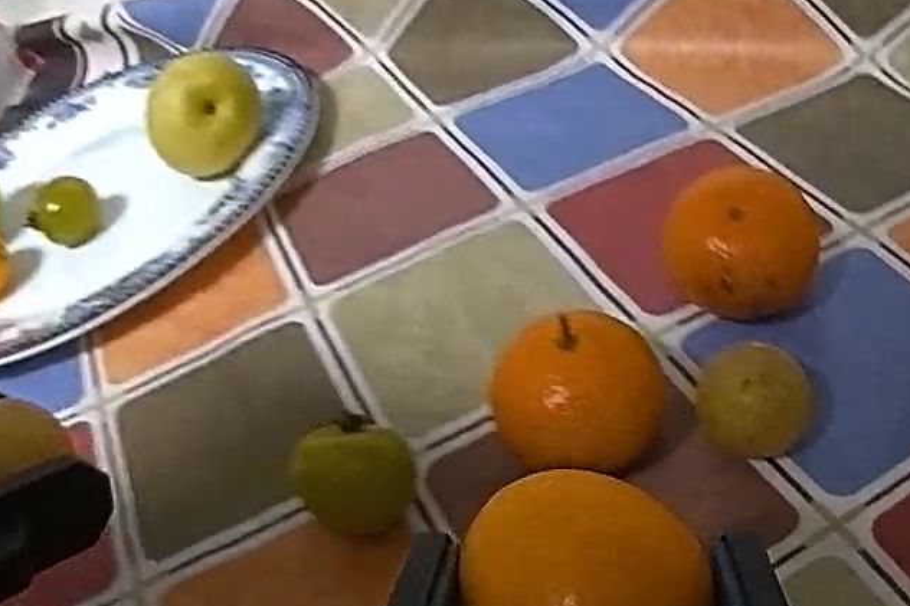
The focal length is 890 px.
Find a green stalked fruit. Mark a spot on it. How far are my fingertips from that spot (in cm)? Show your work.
Where the fingertips would meet: pixel (593, 560), depth ≈ 12.9 cm
Green stalked fruit: pixel (353, 472), depth ≈ 19.7 cm
Ahead = object depth - fingertip depth = 19.7 - 12.9 = 6.8 cm
Right of the fingertips ≈ -5.4 cm
Down from the fingertips ≈ -0.1 cm
Total distance = √(ahead² + right² + down²) = √(6.8² + (-5.4)² + (-0.1)²) = 8.7 cm
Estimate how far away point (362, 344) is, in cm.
25.8
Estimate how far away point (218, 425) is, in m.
0.242
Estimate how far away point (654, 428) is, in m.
0.204
